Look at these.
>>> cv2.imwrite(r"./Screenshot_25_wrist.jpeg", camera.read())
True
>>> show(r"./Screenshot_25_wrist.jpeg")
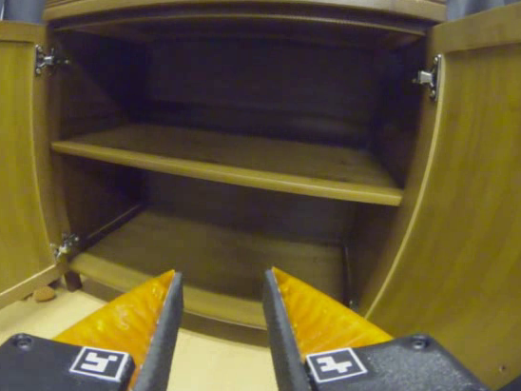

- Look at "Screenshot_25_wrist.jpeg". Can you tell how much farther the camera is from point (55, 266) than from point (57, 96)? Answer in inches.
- The front-to-back separation from point (57, 96) back to point (55, 266) is 4.2 inches.
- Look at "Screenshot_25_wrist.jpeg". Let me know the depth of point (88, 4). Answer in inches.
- Along the camera's viewing axis, point (88, 4) is 10.3 inches out.
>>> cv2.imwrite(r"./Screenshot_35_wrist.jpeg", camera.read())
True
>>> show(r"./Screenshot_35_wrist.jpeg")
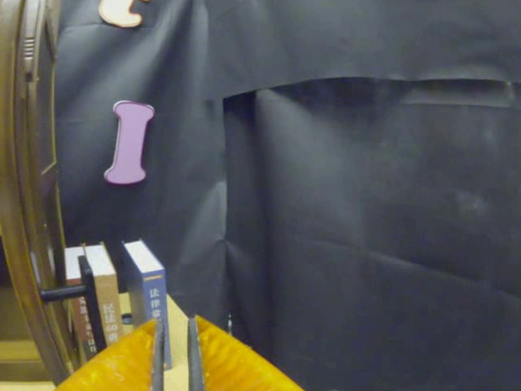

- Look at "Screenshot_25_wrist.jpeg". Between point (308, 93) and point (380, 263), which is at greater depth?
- In terms of distance to the camera, between point (308, 93) and point (380, 263) the larger belongs to point (308, 93).
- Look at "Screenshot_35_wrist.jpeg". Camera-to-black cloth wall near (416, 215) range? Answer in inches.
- The camera is separated from the black cloth wall near (416, 215) by 21.1 inches.
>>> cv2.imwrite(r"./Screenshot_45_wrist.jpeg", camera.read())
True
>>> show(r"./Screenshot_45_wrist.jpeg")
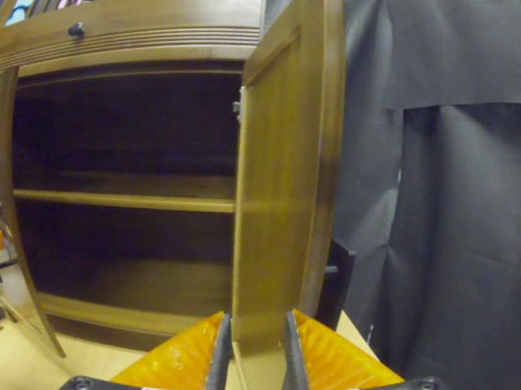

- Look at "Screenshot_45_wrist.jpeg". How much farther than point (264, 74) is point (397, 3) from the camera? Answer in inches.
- The depth gap between point (264, 74) and the farther point (397, 3) is 23.4 inches.
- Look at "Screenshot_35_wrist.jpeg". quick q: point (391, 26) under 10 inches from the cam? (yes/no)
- no
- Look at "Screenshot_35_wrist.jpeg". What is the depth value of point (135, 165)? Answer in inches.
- From the lens, point (135, 165) is about 38.7 inches away.
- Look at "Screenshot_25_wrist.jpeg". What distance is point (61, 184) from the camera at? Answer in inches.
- The z-distance from the camera to point (61, 184) is 17.8 inches.
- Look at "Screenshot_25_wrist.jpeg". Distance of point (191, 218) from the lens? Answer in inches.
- Point (191, 218) sits 32.0 inches from the camera.
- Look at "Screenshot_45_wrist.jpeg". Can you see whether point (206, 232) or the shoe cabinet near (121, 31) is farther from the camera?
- Given point (206, 232) and the shoe cabinet near (121, 31), the farther one from the lens is point (206, 232).
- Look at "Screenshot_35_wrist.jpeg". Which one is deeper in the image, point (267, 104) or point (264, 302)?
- Of point (264, 302) and point (267, 104), the more remote from the camera is point (264, 302).
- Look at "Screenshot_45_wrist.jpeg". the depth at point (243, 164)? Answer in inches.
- Along the camera's viewing axis, point (243, 164) is 14.6 inches out.
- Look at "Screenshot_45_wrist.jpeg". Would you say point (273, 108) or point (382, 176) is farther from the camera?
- As for point (273, 108) and point (382, 176), the farther away is point (382, 176).
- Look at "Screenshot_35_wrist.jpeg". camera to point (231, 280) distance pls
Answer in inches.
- The camera sees point (231, 280) at a depth of 46.3 inches.
